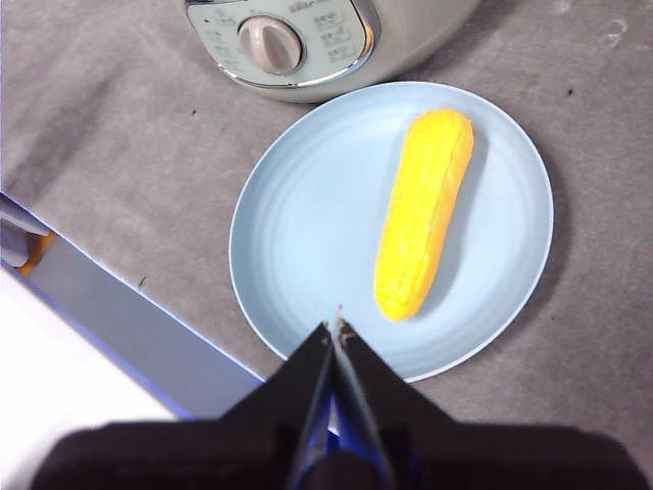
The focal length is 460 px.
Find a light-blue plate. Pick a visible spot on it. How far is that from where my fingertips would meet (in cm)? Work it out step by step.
Where the fingertips would meet: pixel (334, 332), depth ≈ 13.4 cm
Light-blue plate: pixel (297, 226), depth ≈ 32.2 cm
Ahead = object depth - fingertip depth = 32.2 - 13.4 = 18.8 cm
Right of the fingertips ≈ -2.6 cm
Down from the fingertips ≈ -3.8 cm
Straight-line distance = √(ahead² + right² + down²) = √(18.8² + (-2.6)² + (-3.8)²) = 19.4 cm
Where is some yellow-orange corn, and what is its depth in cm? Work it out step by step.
Pixel: (425, 213)
Opposite edges: (396, 320), (447, 109)
Span in pixels = √((447 - 396)² + (320 - 109)²) = 217 px
Physical span ≈ 12.9 cm
Distance = focal length · physical span / span in pixels = 460 · 12.9 / 217 = 27.3 cm
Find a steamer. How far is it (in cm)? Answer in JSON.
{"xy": [307, 35], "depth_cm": 27.5}
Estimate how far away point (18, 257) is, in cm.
144.0
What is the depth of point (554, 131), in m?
0.289
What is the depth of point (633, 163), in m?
0.265
